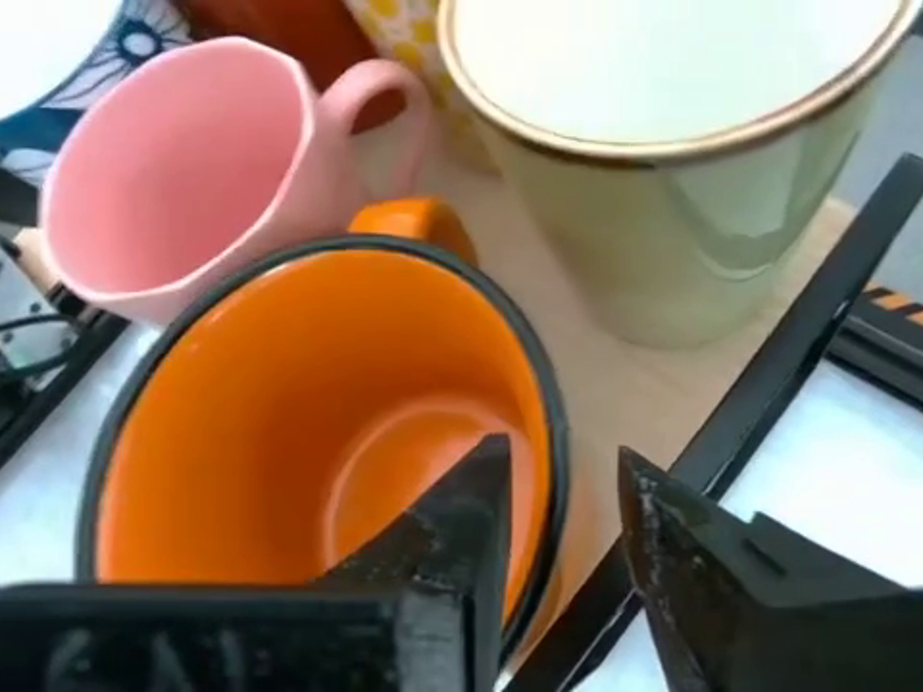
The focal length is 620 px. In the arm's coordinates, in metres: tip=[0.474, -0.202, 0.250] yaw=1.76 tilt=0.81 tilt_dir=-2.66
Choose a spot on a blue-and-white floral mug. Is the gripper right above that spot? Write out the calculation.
Blue-and-white floral mug: at (27, 58)
Going straight down, the gripper lands at: (566, 468)
Error right in the image ~ -0.160 m
Error up in the image ~ 0.134 m
Image right, in the arm's axes = (cos(yaw), sin(yaw)) = (cos(1.76), sin(1.76)) = (-0.188, 0.982)
Image up, in the arm's axes = (-sin(yaw), cos(yaw)) = (-0.982, -0.188)
Move = error right * image right + error up * image up = -0.160 * (-0.188, 0.982) + 0.134 * (-0.982, -0.188) = (-0.102, -0.182) m
New position = tip + move = (0.474, -0.202) + (-0.102, -0.182) = (0.372, -0.384) m
Length of the move = sqrt((-0.102)**2 + (-0.182)**2) = 0.209 m
Lined up (within 0.02 m)? 0.209 >= 0.02, so no
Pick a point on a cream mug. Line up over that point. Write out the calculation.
Cream mug: at (673, 108)
Going straight down, the gripper lands at: (566, 468)
Error right in the image ~ 0.027 m
Error up in the image ~ 0.058 m
Image right, in the arm's axes = (cos(yaw), sin(yaw)) = (cos(1.76), sin(1.76)) = (-0.188, 0.982)
Image up, in the arm's axes = (-sin(yaw), cos(yaw)) = (-0.982, -0.188)
Move = error right * image right + error up * image up = 0.027 * (-0.188, 0.982) + 0.058 * (-0.982, -0.188) = (-0.062, 0.016) m
New position = tip + move = (0.474, -0.202) + (-0.062, 0.016) = (0.412, -0.186) m
Length of the move = sqrt((-0.062)**2 + 0.016**2) = 0.064 m
Lined up to begin with (within 0.02 m)? 0.064 >= 0.02, so no
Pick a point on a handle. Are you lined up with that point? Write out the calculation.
Handle: at (422, 220)
Going straight down, the gripper lands at: (566, 468)
Error right in the image ~ -0.036 m
Error up in the image ~ 0.069 m
Image right, in the arm's axes = (cos(yaw), sin(yaw)) = (cos(1.76), sin(1.76)) = (-0.188, 0.982)
Image up, in the arm's axes = (-sin(yaw), cos(yaw)) = (-0.982, -0.188)
Move = error right * image right + error up * image up = -0.036 * (-0.188, 0.982) + 0.069 * (-0.982, -0.188) = (-0.061, -0.048) m
New position = tip + move = (0.474, -0.202) + (-0.061, -0.048) = (0.413, -0.250) m
Length of the move = sqrt((-0.061)**2 + (-0.048)**2) = 0.078 m
Lined up (within 0.02 m)? 0.078 >= 0.02, so no
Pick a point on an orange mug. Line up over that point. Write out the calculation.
Orange mug: at (345, 366)
Going straight down, the gripper lands at: (566, 468)
Error right in the image ~ -0.066 m
Error up in the image ~ 0.039 m
Image right, in the arm's axes = (cos(yaw), sin(yaw)) = (cos(1.76), sin(1.76)) = (-0.188, 0.982)
Image up, in the arm's axes = (-sin(yaw), cos(yaw)) = (-0.982, -0.188)
Move = error right * image right + error up * image up = -0.066 * (-0.188, 0.982) + 0.039 * (-0.982, -0.188) = (-0.026, -0.072) m
New position = tip + move = (0.474, -0.202) + (-0.026, -0.072) = (0.448, -0.274) m
Length of the move = sqrt((-0.026)**2 + (-0.072)**2) = 0.077 m
Lined up to begin with (within 0.02 m)? 0.077 >= 0.02, so no
